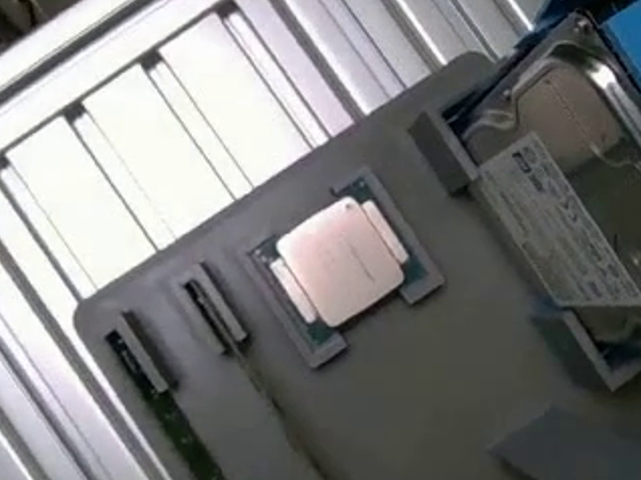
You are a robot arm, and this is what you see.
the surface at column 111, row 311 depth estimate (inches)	12.9
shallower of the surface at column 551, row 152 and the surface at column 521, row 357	surface at column 551, row 152
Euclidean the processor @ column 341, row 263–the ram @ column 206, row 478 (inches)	3.9
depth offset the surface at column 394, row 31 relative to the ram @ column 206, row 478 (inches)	1.9
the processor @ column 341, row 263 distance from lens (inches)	12.5
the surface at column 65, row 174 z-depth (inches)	13.3
